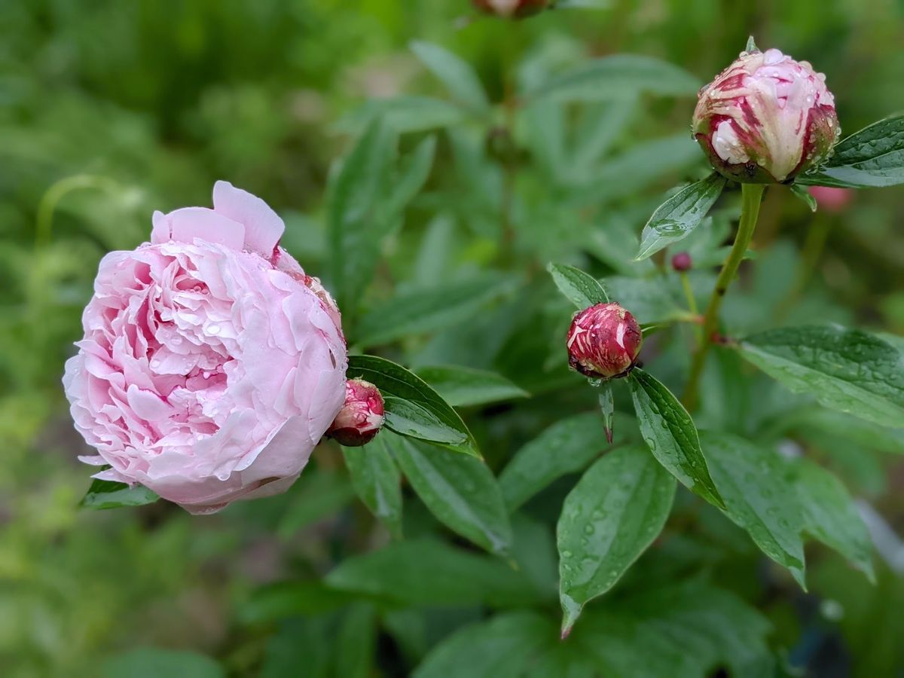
Q: Is the green leaf at pixel x=432, y=575's width bigger than 4.4 centimetres? Return JSON.
A: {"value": false}
Q: Determine the distance from the thin curved stem at pixel x=722, y=285 to the opening pink peony bud at pixel x=207, y=358. I need it in centimetres. A rough figure will do. Return JSON.
A: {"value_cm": 17}
Q: Does the leaf with water droplet at pixel x=609, y=523 fit in 1 centimetre of space side to side? Return JSON.
A: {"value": false}
